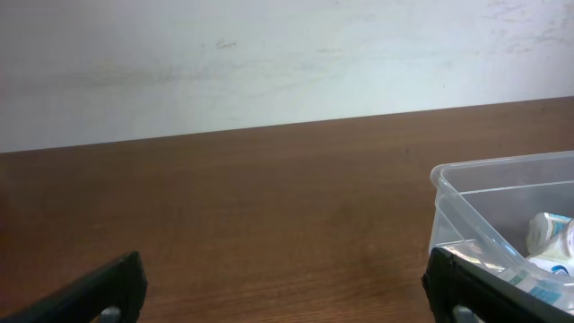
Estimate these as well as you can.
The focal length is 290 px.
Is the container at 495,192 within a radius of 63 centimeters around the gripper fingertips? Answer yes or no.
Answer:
Yes
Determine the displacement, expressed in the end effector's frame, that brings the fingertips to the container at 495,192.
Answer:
Right: 20.3 centimeters, down: 7.9 centimeters and forward: 17.0 centimeters
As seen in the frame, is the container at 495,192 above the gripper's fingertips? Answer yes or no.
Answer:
Yes
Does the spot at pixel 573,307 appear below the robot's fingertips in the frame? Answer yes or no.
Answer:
Yes
